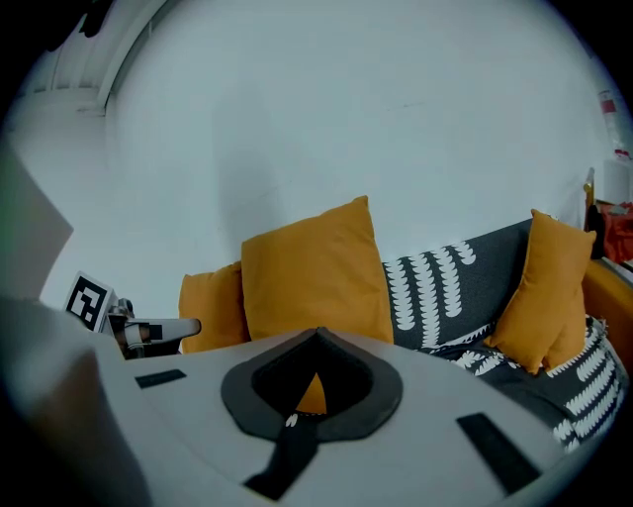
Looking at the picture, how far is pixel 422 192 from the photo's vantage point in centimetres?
29.8

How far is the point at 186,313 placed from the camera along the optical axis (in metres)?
0.462

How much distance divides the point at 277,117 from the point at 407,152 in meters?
0.330

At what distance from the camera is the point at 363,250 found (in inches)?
11.21

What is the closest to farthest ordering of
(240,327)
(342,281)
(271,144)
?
(342,281), (271,144), (240,327)

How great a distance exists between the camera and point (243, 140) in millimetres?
332

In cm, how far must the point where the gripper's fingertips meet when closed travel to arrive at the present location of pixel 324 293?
17.8

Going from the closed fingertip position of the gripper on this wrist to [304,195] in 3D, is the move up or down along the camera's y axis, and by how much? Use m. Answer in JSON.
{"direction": "up", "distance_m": 0.200}

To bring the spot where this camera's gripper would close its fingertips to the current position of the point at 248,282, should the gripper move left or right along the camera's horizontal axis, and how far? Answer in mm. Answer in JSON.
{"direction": "left", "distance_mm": 172}

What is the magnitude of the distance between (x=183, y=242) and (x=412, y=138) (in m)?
0.897

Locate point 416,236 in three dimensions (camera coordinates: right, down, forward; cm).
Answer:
(25.3, -4.3, 34.2)

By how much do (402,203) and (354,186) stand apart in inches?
4.79

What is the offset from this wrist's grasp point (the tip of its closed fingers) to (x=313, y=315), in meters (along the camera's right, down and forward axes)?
(-0.004, 0.070, 0.174)

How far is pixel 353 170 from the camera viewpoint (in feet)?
1.043

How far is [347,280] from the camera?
0.276 meters

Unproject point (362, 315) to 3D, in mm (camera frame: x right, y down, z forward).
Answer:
(82, 117, 261)

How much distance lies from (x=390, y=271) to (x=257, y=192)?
41.8 centimetres

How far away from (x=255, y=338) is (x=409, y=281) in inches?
15.90

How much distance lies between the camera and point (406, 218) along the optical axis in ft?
1.087

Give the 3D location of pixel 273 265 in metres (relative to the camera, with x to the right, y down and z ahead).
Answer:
(-0.101, 0.029, 0.324)

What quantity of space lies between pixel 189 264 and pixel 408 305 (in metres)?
0.888

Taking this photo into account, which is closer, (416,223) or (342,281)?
(342,281)

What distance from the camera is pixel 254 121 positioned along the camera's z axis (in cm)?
30.6

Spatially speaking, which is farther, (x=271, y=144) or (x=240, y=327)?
(x=240, y=327)

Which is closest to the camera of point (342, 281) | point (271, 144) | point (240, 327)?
point (342, 281)

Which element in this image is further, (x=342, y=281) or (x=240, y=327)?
(x=240, y=327)

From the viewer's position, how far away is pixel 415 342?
330 millimetres
